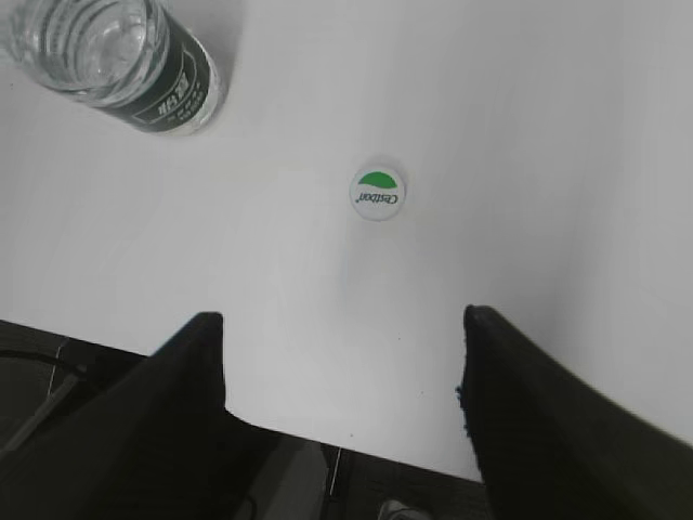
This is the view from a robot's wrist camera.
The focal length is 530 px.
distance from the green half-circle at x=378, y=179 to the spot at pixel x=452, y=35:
9.4 cm.
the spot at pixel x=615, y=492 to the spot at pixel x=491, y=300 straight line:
25.0 cm.
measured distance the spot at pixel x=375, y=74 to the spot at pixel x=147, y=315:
19.7 cm.
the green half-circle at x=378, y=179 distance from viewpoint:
29.6 cm.
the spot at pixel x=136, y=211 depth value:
32.1 cm.
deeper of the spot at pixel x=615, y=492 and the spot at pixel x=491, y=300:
The spot at pixel x=491, y=300.
